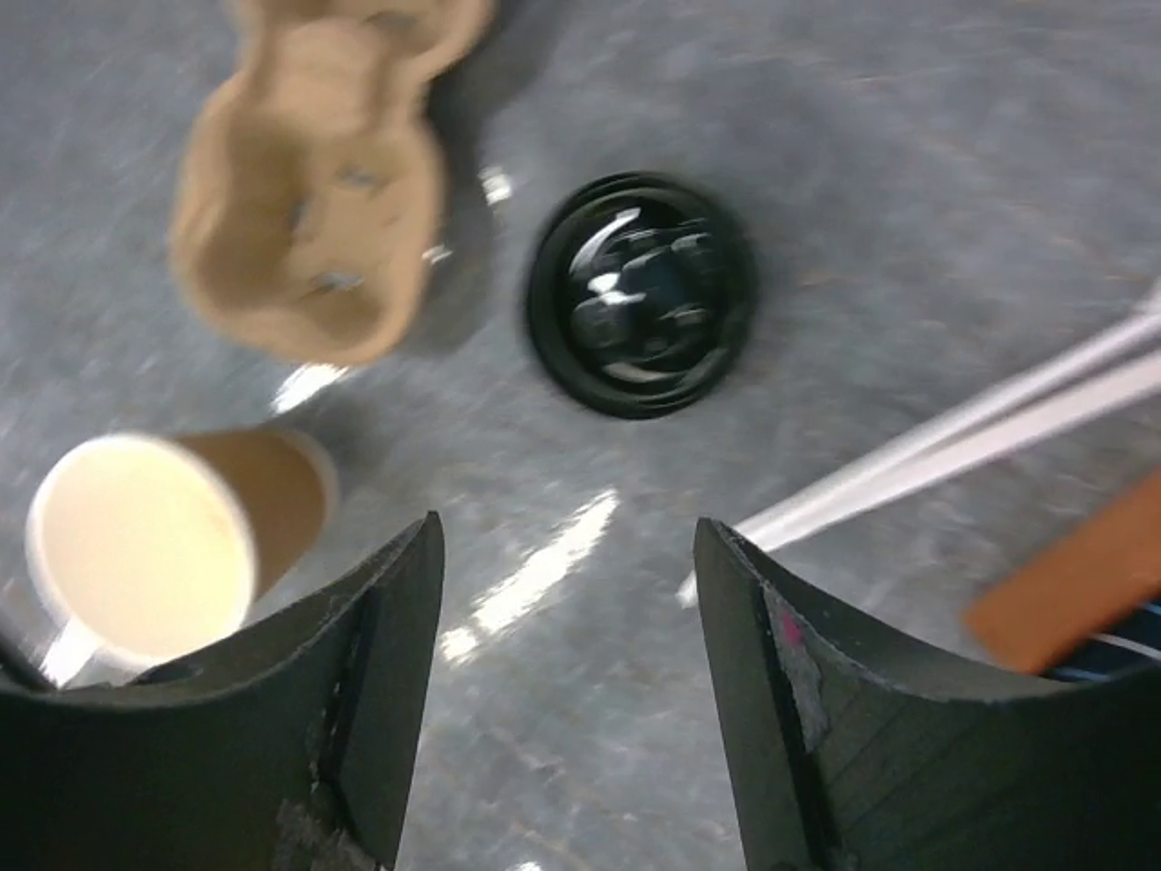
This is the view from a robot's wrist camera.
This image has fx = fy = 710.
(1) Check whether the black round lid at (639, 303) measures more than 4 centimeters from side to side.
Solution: yes
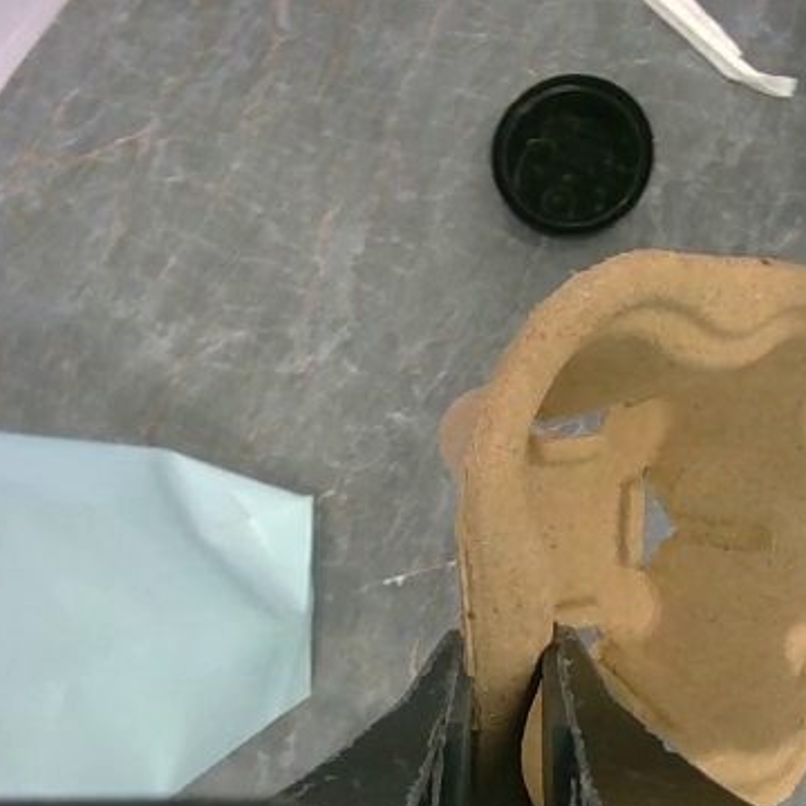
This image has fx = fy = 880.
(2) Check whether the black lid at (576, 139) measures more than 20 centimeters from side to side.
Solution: no
